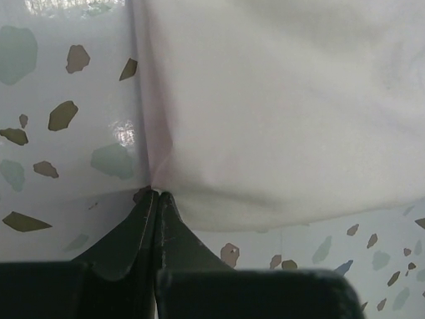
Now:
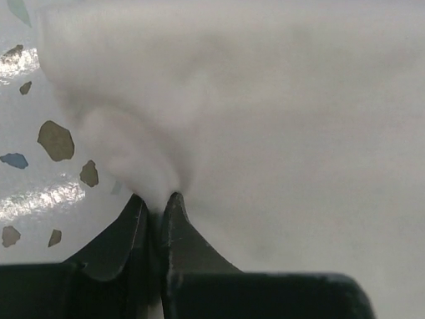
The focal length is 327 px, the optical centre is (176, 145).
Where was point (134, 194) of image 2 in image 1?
on the gripper
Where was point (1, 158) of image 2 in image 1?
out of view
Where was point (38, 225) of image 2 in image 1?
[113, 49]
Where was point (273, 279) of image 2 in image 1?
on the gripper
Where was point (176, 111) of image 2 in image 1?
out of view
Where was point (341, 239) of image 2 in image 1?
[387, 102]
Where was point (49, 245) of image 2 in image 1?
[121, 78]
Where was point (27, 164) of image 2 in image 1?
out of view
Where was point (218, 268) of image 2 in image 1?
on the gripper
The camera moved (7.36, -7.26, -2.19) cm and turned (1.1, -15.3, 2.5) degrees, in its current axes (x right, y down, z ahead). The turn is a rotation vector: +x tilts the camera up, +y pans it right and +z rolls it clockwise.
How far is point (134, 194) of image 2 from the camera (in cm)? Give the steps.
In image 1: it moves with the camera, so can't triangulate
Depth ~ 14.0 cm
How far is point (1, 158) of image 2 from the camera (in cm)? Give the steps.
In image 1: out of view, so can't triangulate
Depth ~ 14.3 cm
